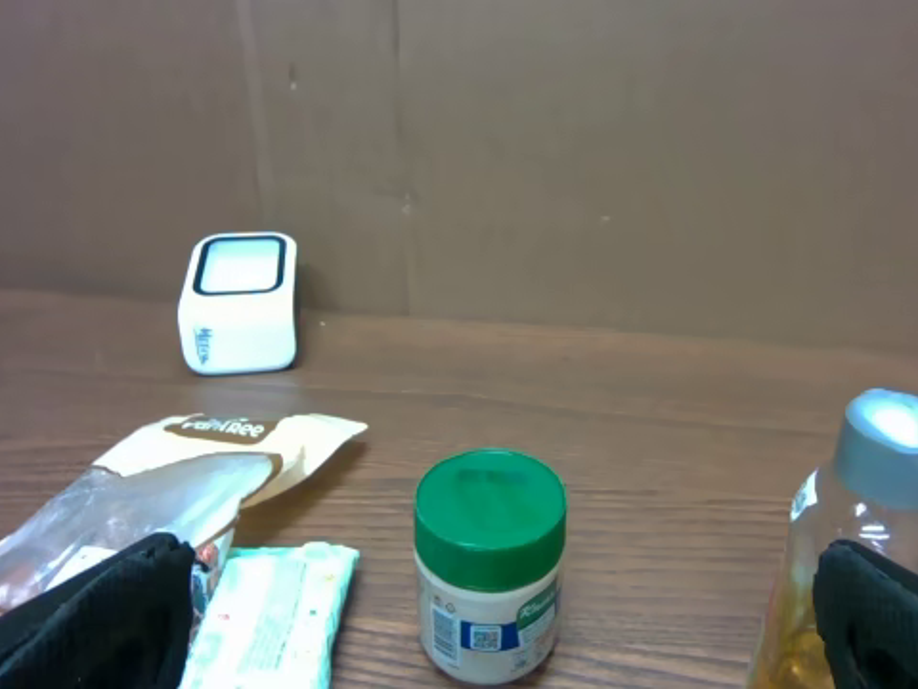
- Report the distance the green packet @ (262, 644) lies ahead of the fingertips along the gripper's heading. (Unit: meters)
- I'd say 0.114 meters.
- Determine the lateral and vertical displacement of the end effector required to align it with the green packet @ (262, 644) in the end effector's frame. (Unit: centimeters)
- Move the gripper 11.0 centimeters to the left and 15.6 centimeters down.
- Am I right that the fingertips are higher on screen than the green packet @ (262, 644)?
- Yes.
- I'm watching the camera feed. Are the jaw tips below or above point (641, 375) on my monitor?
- The jaw tips appear below point (641, 375) in the image.
